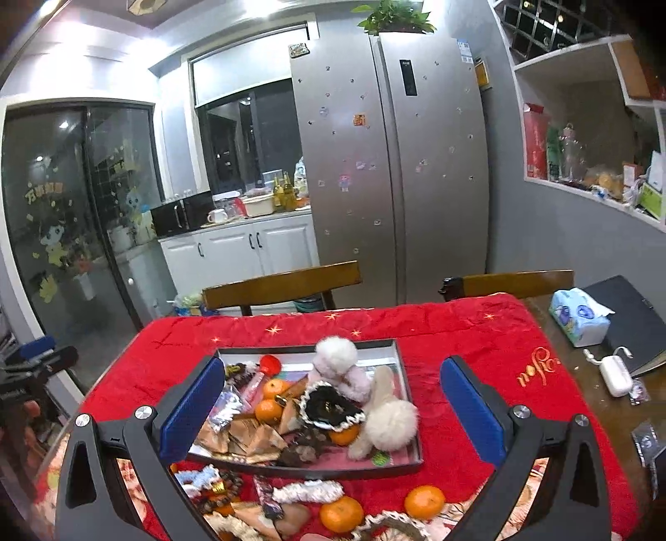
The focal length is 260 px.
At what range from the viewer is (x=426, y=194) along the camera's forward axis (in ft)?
3.593

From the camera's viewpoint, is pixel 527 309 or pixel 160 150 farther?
pixel 160 150

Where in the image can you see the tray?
(399, 366)

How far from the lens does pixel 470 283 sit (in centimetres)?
60.1

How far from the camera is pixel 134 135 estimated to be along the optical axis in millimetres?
1402

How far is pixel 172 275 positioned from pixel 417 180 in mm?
1973

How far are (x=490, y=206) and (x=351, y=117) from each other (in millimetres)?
835

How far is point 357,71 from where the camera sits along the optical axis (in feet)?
2.816

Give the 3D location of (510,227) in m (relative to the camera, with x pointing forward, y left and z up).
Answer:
(0.981, -0.844, 0.264)

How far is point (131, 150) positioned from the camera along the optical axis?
141.9cm

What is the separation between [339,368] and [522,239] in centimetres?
106.3

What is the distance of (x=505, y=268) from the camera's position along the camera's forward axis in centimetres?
108.3

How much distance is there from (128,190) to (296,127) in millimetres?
1449

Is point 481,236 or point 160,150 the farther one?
point 160,150

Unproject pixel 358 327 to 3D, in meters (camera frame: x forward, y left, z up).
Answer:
(0.489, -0.050, -0.087)

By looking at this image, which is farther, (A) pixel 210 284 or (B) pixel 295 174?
(A) pixel 210 284

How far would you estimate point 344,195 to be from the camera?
3.736ft

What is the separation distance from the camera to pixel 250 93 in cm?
160.2
